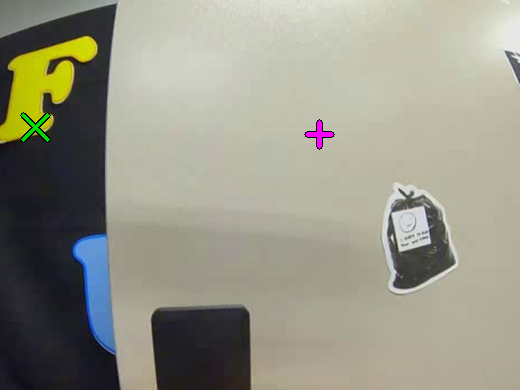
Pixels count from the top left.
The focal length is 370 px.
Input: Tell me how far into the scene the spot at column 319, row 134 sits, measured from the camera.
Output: 19.6 cm
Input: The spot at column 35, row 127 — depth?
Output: 75.6 cm
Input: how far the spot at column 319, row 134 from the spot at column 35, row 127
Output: 80.3 cm
